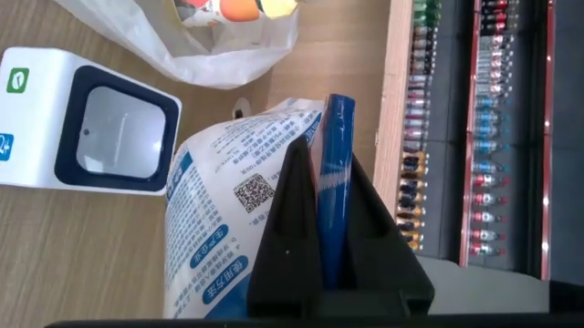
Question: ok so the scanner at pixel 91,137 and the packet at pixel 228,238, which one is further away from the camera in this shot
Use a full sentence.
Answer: From the camera's viewpoint, the farther of the scanner at pixel 91,137 and the packet at pixel 228,238 is the scanner.

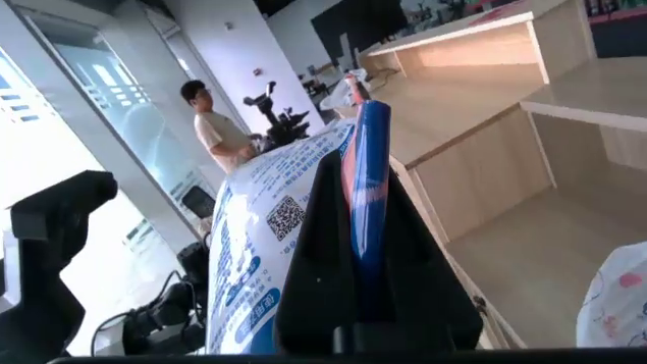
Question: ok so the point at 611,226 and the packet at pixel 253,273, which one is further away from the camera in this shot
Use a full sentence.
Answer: From the camera's viewpoint, the farther of the point at 611,226 and the packet at pixel 253,273 is the point at 611,226.

